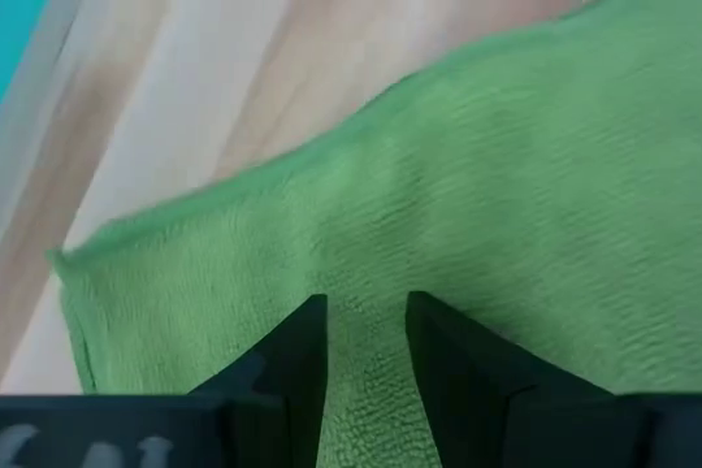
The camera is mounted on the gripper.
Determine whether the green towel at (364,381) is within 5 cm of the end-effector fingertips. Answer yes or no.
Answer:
yes
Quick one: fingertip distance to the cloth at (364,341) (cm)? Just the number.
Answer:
1.0
